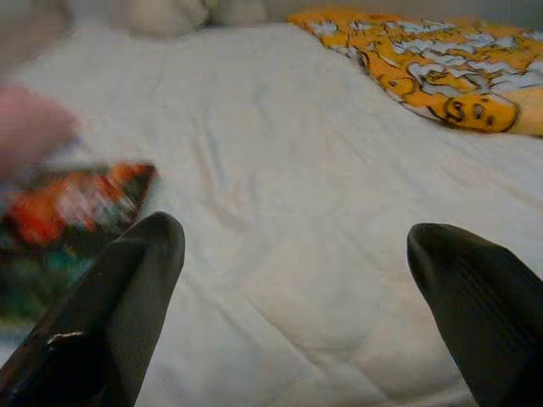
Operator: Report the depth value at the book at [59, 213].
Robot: 0.332 meters.
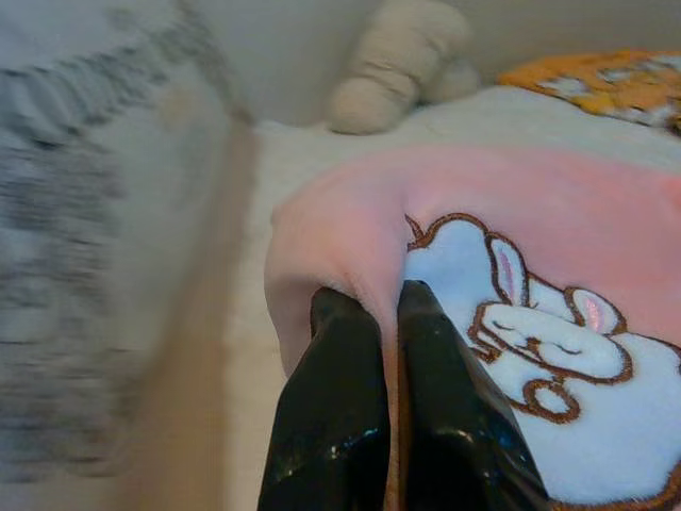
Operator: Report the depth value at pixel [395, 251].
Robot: 0.092 meters.
